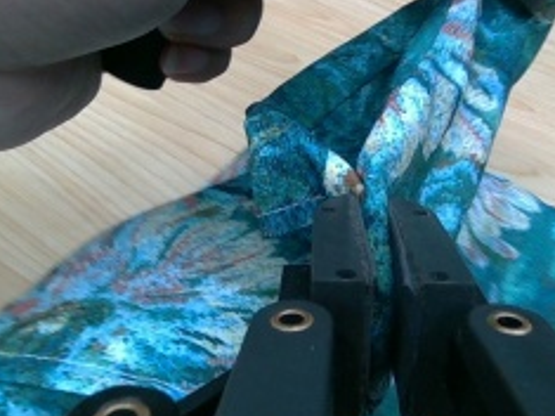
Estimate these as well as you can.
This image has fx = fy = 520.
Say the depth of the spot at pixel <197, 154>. The camera is 10.9 in from the spot at pixel <197, 154>.
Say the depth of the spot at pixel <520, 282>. The camera is 8.4 in from the spot at pixel <520, 282>.
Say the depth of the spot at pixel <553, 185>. The camera is 10.6 in from the spot at pixel <553, 185>.
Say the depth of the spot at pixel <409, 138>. The camera is 4.6 in from the spot at pixel <409, 138>.
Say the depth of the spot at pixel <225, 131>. The camera is 11.4 in from the spot at pixel <225, 131>.
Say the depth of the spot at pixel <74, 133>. The camera is 11.2 in from the spot at pixel <74, 133>.
